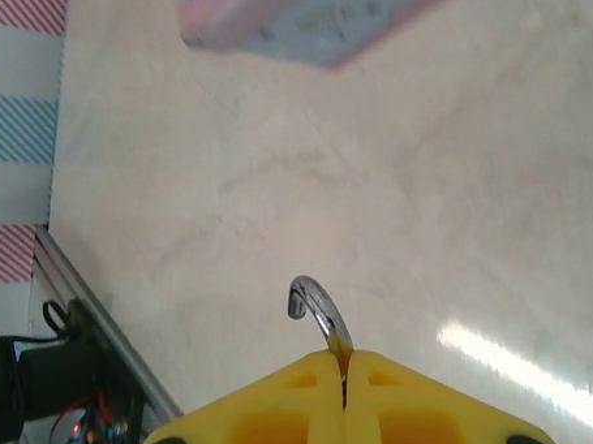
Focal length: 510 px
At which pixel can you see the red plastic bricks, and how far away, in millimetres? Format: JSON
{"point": null, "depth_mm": null}
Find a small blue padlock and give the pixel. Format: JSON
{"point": null}
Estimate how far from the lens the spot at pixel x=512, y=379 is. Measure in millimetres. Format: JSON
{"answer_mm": 177}
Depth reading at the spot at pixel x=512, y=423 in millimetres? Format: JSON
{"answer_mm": 67}
